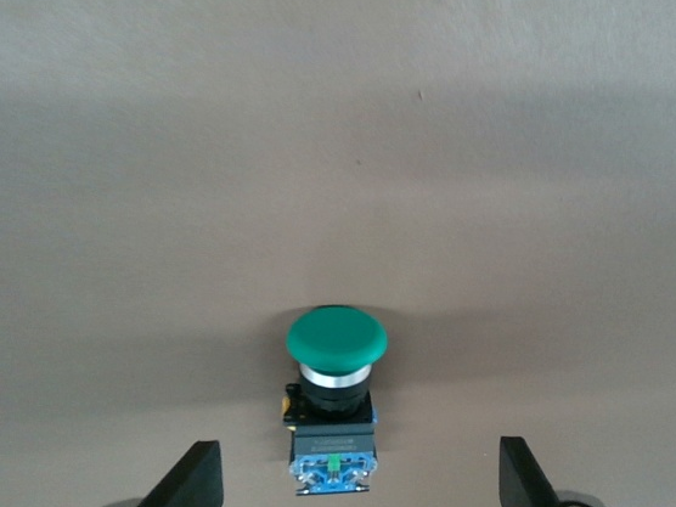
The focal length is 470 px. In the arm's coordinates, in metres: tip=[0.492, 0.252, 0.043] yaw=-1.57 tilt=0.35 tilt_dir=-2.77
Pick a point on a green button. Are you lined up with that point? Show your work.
Green button: pixel (336, 339)
Spot straight below the gripper: (357, 399)
Gap right in the picture ~ -0.006 m
Gap up in the picture ~ 0.026 m
Picture right, in the arm's axes = (cos(yaw), sin(yaw)) = (cos(-1.57), sin(-1.57)) = (0.001, -1.000)
Picture up, in the arm's axes = (-sin(yaw), cos(yaw)) = (1.000, 0.001)
Move = gap right * picture right + gap up * picture up = -0.006 * (0.001, -1.000) + 0.026 * (1.000, 0.001) = (0.026, 0.006) m
Target = tip + move = (0.492, 0.252) + (0.026, 0.006) = (0.518, 0.258) m
Distance to move = sqrt(0.026**2 + 0.006**2) = 0.027 m
Lined up (within 0.02 m)? 0.027 >= 0.02, so no
